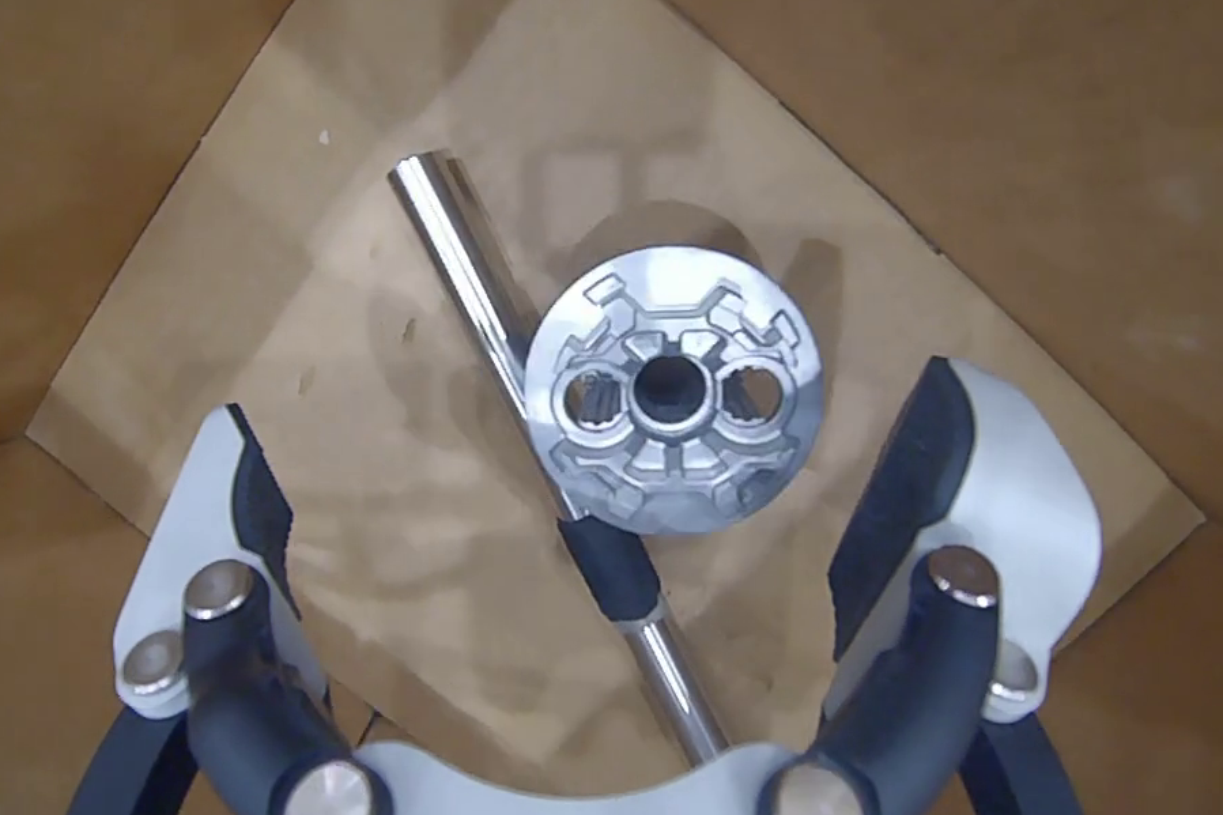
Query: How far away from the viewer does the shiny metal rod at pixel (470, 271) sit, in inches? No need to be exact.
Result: 7 inches
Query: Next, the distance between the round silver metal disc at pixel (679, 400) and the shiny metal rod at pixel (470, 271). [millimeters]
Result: 73 millimeters
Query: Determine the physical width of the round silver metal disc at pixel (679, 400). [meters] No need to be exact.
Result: 0.05 meters
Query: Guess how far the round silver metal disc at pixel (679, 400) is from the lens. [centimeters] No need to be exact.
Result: 12 centimeters
